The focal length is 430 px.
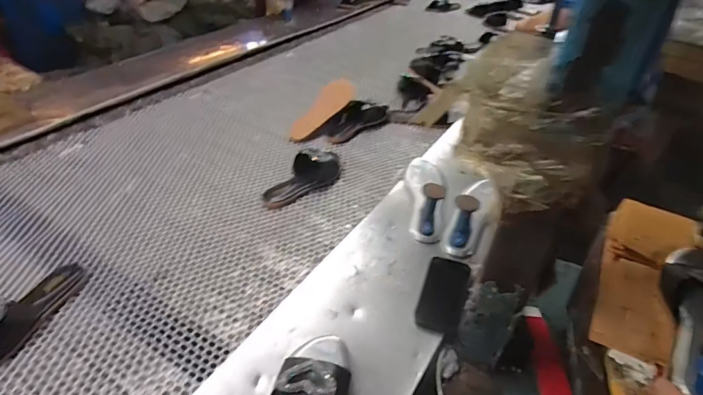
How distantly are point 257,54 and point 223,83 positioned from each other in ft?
0.994

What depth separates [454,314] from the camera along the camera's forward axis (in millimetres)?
672

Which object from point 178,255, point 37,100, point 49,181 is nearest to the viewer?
point 178,255

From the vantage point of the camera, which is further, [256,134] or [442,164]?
[256,134]

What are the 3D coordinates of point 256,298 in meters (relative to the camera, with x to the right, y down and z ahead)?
(-0.163, 0.175, 0.737)

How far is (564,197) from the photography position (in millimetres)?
438

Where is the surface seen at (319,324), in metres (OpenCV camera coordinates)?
(-0.048, 0.193, 0.650)

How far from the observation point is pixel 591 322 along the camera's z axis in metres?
0.525

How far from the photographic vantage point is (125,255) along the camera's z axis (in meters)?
0.807

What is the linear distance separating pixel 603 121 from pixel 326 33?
1515 mm

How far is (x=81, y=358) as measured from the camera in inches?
24.90

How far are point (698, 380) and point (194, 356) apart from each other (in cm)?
62.7

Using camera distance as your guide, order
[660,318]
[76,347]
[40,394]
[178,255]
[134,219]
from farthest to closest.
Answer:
1. [134,219]
2. [178,255]
3. [76,347]
4. [40,394]
5. [660,318]

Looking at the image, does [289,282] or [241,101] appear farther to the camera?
[241,101]

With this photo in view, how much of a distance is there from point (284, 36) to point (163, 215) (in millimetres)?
1131

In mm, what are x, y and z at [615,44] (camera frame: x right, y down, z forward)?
(217, -126, 352)

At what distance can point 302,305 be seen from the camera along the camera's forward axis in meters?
0.675

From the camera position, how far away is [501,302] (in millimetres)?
556

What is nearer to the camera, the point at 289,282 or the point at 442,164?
the point at 289,282

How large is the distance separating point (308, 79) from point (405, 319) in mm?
973

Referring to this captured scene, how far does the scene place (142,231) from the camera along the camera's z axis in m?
0.867

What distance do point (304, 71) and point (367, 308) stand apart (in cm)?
100.6

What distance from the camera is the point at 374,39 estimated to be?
180.2 centimetres
